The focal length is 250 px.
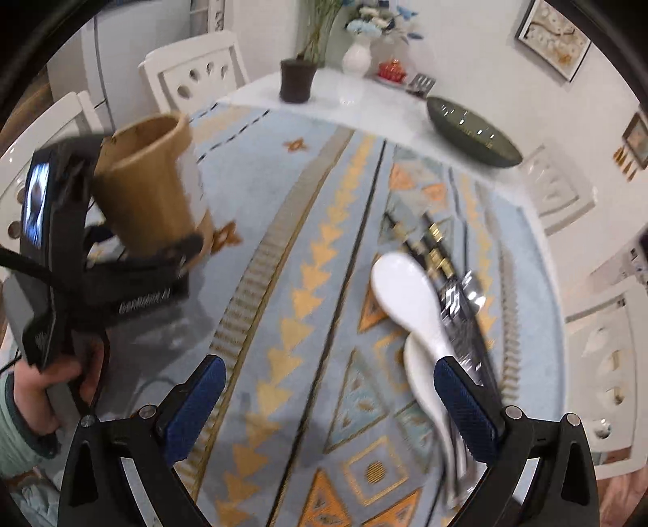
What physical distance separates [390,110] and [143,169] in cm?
59.2

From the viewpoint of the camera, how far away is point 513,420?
5.5cm

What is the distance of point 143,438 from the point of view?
1.93 inches

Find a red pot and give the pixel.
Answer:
(390, 69)

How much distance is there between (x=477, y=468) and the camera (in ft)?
0.499

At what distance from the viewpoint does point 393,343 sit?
0.682 ft

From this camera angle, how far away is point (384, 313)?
220 millimetres

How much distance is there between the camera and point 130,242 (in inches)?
5.96

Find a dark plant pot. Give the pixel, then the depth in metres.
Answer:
[297, 79], 0.371 metres

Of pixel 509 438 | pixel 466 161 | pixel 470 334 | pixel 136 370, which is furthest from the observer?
pixel 466 161

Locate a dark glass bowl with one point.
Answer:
(473, 137)

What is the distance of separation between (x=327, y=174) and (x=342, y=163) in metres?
0.042

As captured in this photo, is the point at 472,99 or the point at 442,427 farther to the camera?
the point at 472,99

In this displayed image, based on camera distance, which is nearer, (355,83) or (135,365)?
(135,365)

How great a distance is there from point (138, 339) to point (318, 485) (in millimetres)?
190

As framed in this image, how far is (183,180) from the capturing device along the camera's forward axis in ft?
0.474

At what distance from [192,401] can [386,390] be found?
155mm

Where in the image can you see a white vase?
(357, 56)

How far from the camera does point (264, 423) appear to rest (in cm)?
16.2

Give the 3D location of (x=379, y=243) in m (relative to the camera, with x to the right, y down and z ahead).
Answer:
(0.057, -0.045, 0.256)

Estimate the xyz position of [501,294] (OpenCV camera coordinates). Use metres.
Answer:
(0.219, 0.009, 0.253)
